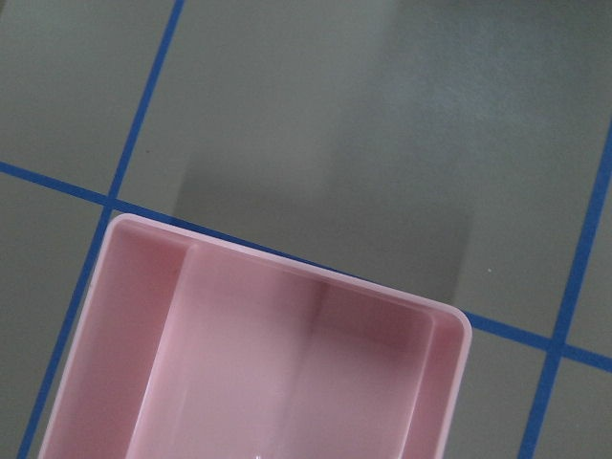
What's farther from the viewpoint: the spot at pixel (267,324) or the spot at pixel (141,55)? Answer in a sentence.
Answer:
When the spot at pixel (267,324) and the spot at pixel (141,55) are compared by camera distance, the farther is the spot at pixel (141,55).
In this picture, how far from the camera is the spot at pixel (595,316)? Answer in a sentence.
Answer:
Looking through the camera, the spot at pixel (595,316) is about 33.3 cm away.
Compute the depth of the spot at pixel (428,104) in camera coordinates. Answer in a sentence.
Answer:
The spot at pixel (428,104) appears at a camera distance of 37.6 cm.
